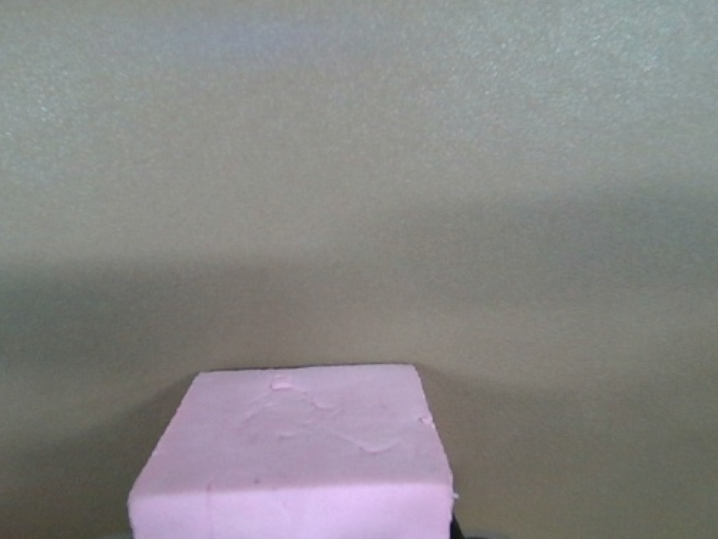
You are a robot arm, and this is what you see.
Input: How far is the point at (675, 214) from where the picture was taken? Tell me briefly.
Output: The point at (675, 214) sits about 0.161 m away.
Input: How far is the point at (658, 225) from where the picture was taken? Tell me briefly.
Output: The point at (658, 225) sits about 0.162 m away.
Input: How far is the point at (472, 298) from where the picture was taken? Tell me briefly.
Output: The point at (472, 298) sits about 0.163 m away.
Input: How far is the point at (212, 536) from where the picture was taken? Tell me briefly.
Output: The point at (212, 536) sits about 0.103 m away.
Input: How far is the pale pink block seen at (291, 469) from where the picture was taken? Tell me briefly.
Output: The pale pink block seen at (291, 469) sits about 0.108 m away.
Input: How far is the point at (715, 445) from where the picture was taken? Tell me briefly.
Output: The point at (715, 445) sits about 0.174 m away.
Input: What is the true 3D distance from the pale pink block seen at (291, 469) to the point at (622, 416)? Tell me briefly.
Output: The distance is about 0.114 m.
